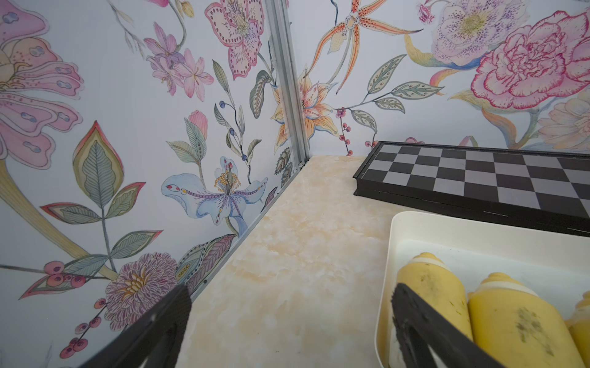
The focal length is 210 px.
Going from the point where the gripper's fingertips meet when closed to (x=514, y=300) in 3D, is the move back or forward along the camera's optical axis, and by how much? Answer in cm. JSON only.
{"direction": "forward", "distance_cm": 3.5}

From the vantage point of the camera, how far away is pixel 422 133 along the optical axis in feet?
1.489

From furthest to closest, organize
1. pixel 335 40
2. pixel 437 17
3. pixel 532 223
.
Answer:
pixel 335 40 → pixel 437 17 → pixel 532 223

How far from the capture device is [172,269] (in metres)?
0.307

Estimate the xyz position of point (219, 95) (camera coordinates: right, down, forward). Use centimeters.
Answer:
(-12.4, -13.5, 35.5)

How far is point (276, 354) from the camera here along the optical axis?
0.205 metres

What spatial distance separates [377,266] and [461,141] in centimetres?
34.4

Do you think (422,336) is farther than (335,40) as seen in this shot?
No

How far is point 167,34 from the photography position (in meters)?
0.273

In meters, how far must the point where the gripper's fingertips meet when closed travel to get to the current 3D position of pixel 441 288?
0.117

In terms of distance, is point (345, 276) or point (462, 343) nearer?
point (462, 343)

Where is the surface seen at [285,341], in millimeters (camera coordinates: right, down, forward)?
(-7, 156, 213)

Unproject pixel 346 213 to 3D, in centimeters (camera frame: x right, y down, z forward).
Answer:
(9.3, 5.4, 35.5)

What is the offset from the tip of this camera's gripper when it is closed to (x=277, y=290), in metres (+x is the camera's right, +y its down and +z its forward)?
(-0.019, 0.081, 0.167)

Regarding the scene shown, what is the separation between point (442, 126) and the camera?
43.1 centimetres

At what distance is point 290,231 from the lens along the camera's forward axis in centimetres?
34.3

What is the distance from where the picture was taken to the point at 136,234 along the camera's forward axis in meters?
0.262

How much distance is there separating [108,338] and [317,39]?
22.85 inches

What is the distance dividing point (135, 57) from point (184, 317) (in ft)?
0.927

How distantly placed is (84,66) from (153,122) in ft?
0.254

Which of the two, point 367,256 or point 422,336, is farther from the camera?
point 367,256

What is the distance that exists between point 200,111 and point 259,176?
18.8cm

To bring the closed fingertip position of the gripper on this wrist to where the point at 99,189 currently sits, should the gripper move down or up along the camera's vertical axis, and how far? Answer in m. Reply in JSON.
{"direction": "up", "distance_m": 0.040}

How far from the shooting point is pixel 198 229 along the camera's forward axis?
1.122ft

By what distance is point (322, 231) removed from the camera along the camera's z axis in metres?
0.330

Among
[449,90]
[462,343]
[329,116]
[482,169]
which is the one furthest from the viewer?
[329,116]

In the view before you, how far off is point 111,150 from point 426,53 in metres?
0.515
